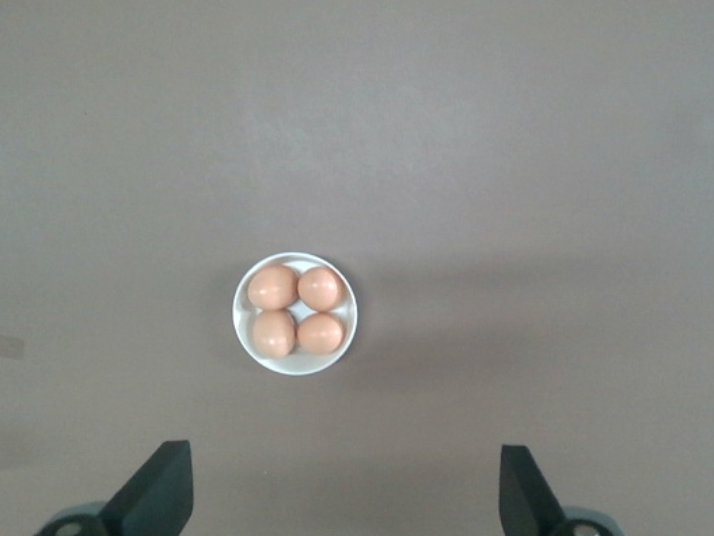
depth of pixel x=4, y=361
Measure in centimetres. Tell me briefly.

It's roughly 57.9 centimetres from the lens.

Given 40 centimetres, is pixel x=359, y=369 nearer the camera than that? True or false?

false

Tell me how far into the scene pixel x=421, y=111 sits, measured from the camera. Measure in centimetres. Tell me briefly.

It's 51.5 centimetres away.

